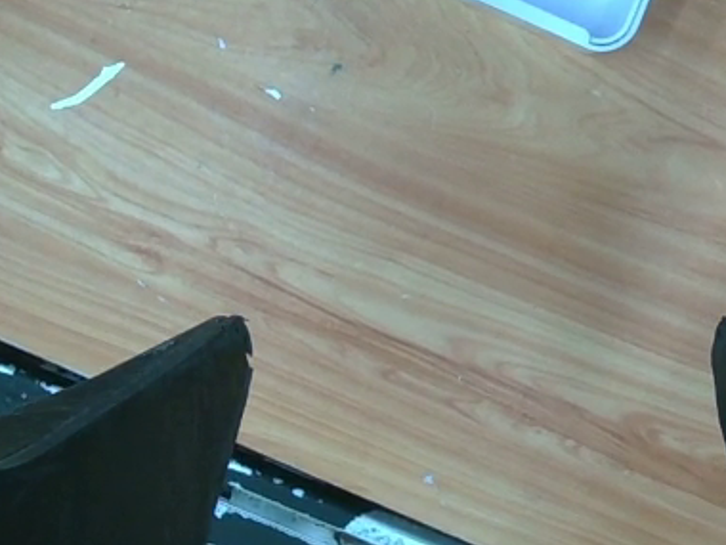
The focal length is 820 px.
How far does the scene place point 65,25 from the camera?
0.327 metres

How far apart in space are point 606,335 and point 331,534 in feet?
0.469

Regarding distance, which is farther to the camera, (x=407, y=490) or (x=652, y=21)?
(x=407, y=490)

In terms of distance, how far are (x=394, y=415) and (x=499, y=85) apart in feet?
0.448

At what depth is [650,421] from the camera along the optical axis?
1.025ft

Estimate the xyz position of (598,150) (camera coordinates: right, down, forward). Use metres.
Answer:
(0.088, -0.045, 0.294)

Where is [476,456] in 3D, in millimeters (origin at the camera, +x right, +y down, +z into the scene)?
(47, 73, 330)

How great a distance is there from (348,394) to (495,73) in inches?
5.46

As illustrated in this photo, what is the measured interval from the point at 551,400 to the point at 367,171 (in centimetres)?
11.4

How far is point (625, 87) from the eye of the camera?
11.30 inches

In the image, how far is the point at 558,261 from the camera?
0.306 metres

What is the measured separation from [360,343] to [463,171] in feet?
0.261

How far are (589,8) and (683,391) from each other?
0.493 ft

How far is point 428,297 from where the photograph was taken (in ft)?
1.051

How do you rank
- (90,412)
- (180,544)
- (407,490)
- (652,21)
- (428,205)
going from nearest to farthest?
(90,412) → (180,544) → (652,21) → (428,205) → (407,490)

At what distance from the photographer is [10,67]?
1.101ft

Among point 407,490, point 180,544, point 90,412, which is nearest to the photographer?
point 90,412

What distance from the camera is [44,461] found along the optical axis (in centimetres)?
9.4

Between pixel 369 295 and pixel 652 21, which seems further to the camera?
pixel 369 295

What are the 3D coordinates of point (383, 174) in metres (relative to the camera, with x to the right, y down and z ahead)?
(0.009, -0.037, 0.314)

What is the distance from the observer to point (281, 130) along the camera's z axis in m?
0.318

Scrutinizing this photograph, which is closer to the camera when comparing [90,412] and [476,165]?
[90,412]

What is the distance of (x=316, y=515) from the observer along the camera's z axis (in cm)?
35.2
